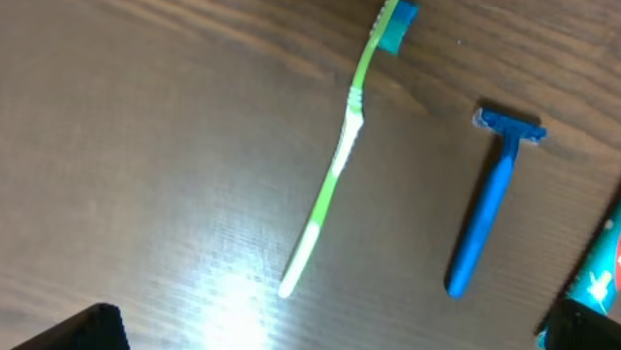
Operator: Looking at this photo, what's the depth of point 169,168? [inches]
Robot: 10.5 in
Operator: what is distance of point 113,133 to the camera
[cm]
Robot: 26.3 cm
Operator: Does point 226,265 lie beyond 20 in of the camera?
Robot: No
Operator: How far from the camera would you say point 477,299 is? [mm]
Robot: 282 mm
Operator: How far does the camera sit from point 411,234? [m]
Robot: 0.275 m
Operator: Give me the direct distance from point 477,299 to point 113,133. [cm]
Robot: 24.6 cm
